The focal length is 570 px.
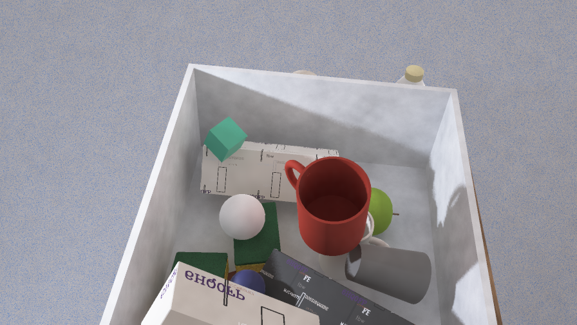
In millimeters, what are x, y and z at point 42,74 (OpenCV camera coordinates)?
(-1019, -365, 2365)

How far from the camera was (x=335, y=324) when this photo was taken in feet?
2.034

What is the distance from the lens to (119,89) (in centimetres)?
232.3

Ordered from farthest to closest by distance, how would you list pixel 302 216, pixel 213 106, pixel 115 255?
pixel 115 255
pixel 213 106
pixel 302 216

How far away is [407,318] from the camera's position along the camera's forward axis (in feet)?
2.525

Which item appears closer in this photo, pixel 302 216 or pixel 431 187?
pixel 302 216

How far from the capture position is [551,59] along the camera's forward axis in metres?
2.613

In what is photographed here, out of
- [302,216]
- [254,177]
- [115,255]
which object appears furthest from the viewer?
[115,255]

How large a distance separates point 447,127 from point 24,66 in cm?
208.6

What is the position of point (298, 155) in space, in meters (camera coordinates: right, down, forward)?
(0.014, -0.011, 0.827)

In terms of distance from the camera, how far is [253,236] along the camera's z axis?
0.783 meters

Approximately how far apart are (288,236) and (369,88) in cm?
25.1

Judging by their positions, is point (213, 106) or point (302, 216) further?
point (213, 106)

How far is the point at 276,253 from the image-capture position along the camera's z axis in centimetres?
69.3

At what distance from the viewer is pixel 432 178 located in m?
0.902

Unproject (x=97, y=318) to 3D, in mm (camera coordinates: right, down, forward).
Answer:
(-550, 448, 1643)

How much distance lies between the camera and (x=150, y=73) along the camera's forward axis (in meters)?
2.402

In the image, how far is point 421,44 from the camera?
2643 millimetres

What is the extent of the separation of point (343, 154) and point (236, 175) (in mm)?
206

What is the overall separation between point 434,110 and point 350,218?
0.319 meters

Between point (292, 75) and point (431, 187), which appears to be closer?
point (292, 75)

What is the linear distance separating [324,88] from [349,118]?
72mm

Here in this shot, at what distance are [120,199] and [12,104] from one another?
2.241 feet
